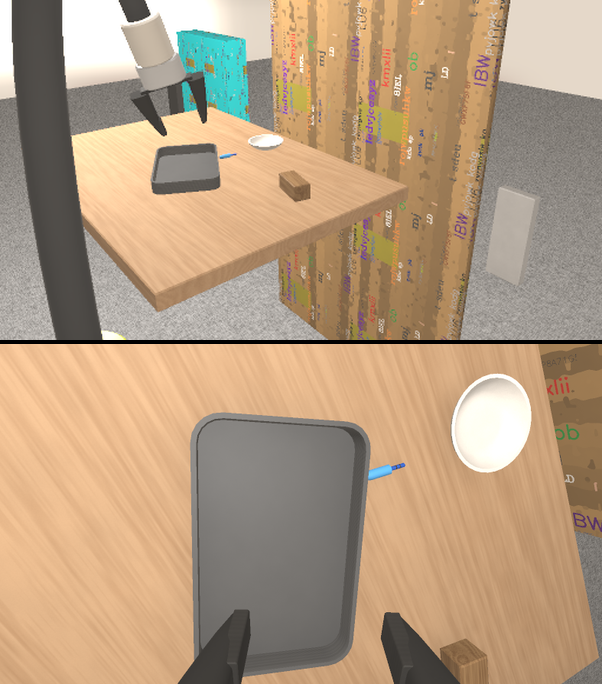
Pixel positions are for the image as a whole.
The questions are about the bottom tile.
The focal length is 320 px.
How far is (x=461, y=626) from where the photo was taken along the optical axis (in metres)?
0.325

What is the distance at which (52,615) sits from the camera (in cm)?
22.8

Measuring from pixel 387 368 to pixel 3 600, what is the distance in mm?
318

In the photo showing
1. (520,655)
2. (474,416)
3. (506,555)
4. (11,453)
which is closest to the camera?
(11,453)

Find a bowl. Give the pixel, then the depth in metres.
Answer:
(491, 423), 0.277 metres

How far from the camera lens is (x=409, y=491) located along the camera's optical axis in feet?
0.907

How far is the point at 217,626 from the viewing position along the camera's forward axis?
0.843ft

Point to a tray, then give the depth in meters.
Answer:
[278,534], 0.253 meters

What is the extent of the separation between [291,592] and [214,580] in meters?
0.063

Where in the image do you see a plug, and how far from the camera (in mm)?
(383, 470), 257 mm

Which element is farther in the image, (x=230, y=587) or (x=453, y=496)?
(x=453, y=496)

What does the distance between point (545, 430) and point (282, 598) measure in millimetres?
286

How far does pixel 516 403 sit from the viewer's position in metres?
0.270

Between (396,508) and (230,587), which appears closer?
(230,587)

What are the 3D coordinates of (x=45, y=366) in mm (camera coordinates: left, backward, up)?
(155, -195, 89)

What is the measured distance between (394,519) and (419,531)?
0.028 metres

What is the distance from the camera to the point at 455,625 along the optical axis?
1.059ft

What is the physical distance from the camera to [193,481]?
209 mm

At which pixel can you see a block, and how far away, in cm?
[466,666], 29.7 cm

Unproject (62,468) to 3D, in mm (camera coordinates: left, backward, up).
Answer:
(154, -209, 30)

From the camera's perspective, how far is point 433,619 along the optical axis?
0.314 m
